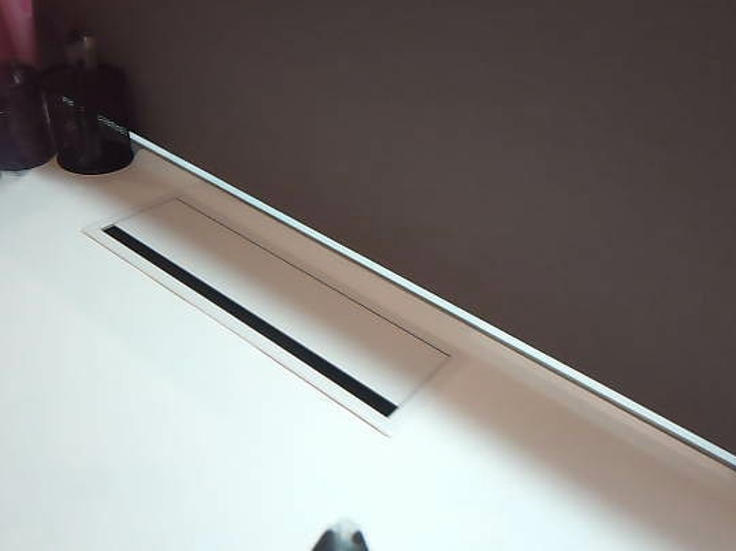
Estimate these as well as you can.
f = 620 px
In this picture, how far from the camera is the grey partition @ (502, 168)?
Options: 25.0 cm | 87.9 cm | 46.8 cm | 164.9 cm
46.8 cm
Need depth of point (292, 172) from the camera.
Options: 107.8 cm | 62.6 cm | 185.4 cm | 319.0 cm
62.6 cm
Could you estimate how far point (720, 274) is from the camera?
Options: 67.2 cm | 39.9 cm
39.9 cm
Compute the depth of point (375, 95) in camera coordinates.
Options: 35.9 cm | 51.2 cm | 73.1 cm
51.2 cm
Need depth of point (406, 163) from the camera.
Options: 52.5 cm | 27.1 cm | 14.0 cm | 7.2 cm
52.5 cm
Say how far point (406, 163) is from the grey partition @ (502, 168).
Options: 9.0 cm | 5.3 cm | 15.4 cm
9.0 cm
